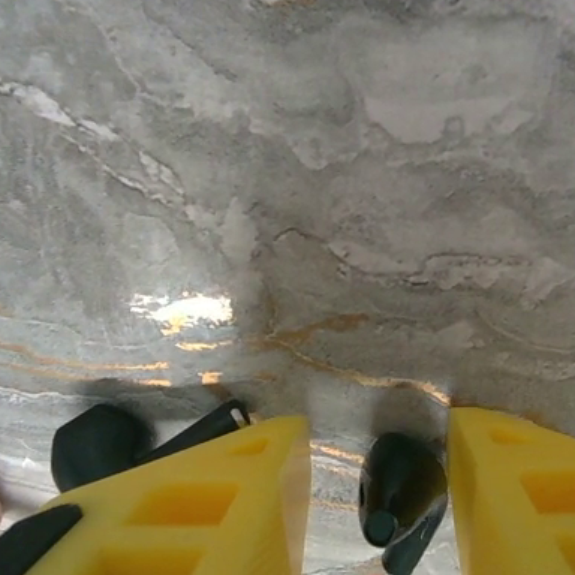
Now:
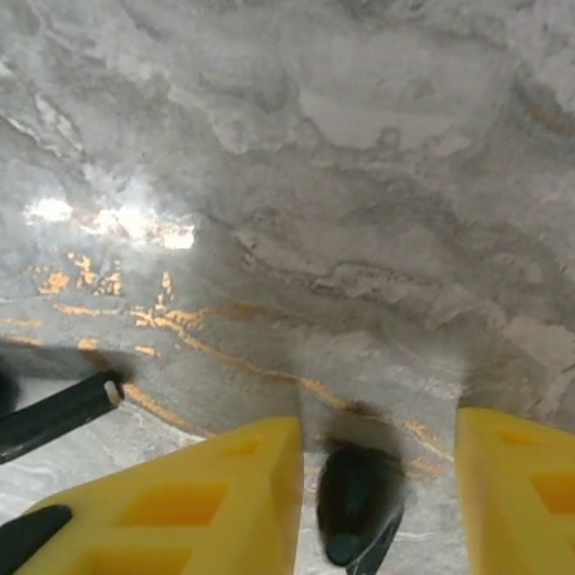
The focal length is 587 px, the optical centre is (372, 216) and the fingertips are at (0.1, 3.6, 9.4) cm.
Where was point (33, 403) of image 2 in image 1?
[170, 438]
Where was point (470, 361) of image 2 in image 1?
out of view
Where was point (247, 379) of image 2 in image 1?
[361, 390]
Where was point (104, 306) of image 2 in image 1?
[220, 337]
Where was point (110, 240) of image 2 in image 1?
[217, 273]
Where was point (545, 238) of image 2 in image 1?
out of view
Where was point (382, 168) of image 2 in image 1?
[452, 157]
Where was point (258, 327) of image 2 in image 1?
[363, 334]
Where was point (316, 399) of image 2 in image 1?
[430, 400]
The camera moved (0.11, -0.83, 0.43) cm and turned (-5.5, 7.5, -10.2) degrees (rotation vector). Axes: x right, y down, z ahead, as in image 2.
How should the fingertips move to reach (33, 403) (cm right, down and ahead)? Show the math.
Same point in image 1: (170, 438)
Lens distortion: small
Without the rotation = (170, 438) rotated by (5.5, -7.5, 10.2) degrees = (54, 340)
Disparity in y = 340 − 403 = -63 px
Pixels from centre = 340 − 216 = 124 px
Depth = (focal length × move down − pixels from centre × move ahead) / disparity = (587 × (-0.83) − 124 × 0.43) / (-63) = (-487.21 − 53.32) / (-63) = -540.53 / (-63) = 8.6 cm
Right of the camera = (x − centre x) × depth / focal length = (33 − 372) × 8.6 / 587 = -5.0 cm
Down from the camera = (y − centre y) × depth / focal length = (403 − 216) × 8.6 / 587 = 2.7 cm
Offset = (right, down, depth) − fingertips = (-5.0, 2.7, 8.6) − (0.1, 3.6, 9.4) = (-5.1, -0.9, -0.8) cm
Between the fingers? no
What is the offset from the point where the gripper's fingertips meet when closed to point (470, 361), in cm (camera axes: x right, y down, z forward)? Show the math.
Same point in image 1: out of view, so can't triangulate
Estimated depth ≈ 8.8 cm
Right of the camera = (x − centre x) × depth / focal length = (470 − 372) × 8.8 / 587 = 1.5 cm
Down from the camera = (y − centre y) × depth / focal length = (361 − 216) × 8.8 / 587 = 2.2 cm
Offset = (right, down, depth) − fingertips = (1.5, 2.2, 8.8) − (0.1, 3.6, 9.4) = (1.4, -1.4, -0.6) cm
Between the fingers? maybe
